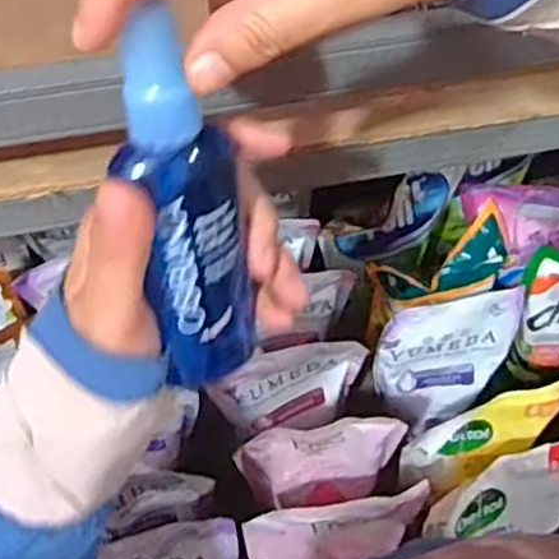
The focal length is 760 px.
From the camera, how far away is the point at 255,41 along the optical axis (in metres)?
0.199

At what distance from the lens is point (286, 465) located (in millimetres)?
610

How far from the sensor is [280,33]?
197mm

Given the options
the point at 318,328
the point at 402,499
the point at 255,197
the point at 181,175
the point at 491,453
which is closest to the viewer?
the point at 181,175

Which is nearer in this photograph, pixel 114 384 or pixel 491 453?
pixel 114 384

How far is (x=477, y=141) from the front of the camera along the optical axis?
40.5 centimetres

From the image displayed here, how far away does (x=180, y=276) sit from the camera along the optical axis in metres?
0.263

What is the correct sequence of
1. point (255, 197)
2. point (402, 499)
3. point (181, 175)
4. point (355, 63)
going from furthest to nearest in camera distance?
point (402, 499), point (355, 63), point (255, 197), point (181, 175)

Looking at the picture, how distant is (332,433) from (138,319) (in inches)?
14.22

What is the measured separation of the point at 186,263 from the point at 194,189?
0.084 feet

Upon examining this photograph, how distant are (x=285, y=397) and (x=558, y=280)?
0.245 meters

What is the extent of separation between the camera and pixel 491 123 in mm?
399

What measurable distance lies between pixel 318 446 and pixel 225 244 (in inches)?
14.44

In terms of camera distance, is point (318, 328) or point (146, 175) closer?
point (146, 175)

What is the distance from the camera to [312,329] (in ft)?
2.251

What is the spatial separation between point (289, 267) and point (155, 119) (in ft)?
0.289

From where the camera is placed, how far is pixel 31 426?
278 mm

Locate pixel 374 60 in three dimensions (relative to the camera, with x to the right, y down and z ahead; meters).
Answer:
(0.042, -0.098, 0.332)

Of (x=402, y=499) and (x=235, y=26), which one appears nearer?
(x=235, y=26)

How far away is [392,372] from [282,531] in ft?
0.562

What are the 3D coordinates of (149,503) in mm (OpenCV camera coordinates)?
(-99, 170, 600)

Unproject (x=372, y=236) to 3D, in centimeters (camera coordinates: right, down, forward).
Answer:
(8.8, -4.1, 71.8)

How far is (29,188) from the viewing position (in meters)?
0.374
